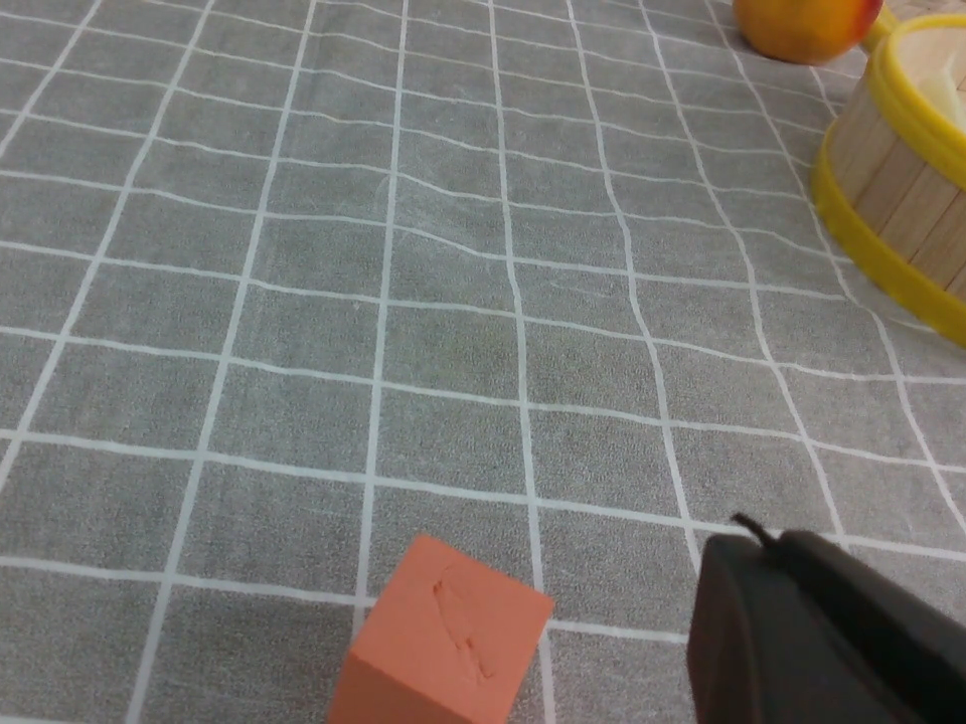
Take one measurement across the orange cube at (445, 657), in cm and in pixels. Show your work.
True size ≈ 3.4 cm
Edge pixels: (363, 623), (519, 688)
Apparent size = √((519 − 363)² + (688 − 623)²) = 169 px
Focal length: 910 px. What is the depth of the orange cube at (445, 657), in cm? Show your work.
Depth = focal length × true size / apparent size = 910 × 3.4 / 169 = 18.3 cm
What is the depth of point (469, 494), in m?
0.259
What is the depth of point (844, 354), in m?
0.347
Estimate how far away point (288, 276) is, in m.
0.314
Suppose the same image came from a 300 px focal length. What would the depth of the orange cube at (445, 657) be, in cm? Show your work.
Depth = focal length × true size / apparent size = 300 × 3.4 / 169 = 6.0 cm
